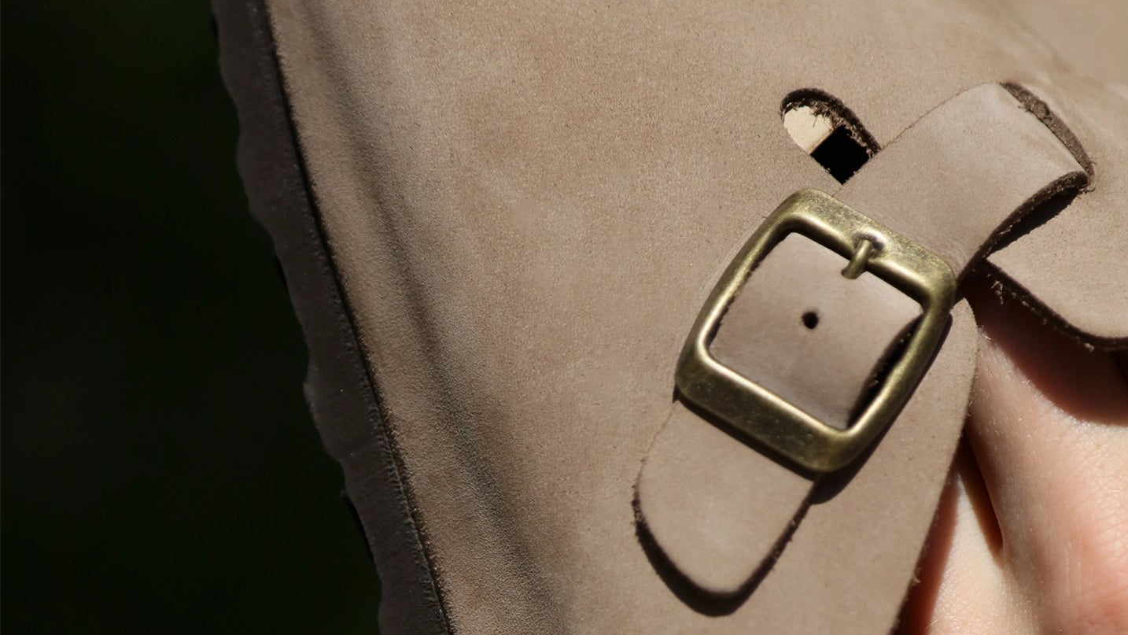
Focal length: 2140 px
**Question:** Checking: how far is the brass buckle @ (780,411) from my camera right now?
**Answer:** Around 254 mm.

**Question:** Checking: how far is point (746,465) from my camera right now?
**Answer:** Around 255 mm.

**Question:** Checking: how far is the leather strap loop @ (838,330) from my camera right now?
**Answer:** Around 254 mm.

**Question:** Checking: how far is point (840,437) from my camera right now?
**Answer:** Around 253 mm.

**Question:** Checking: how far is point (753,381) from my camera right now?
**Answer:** Around 256 mm.

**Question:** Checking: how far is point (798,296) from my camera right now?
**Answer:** Around 256 mm.

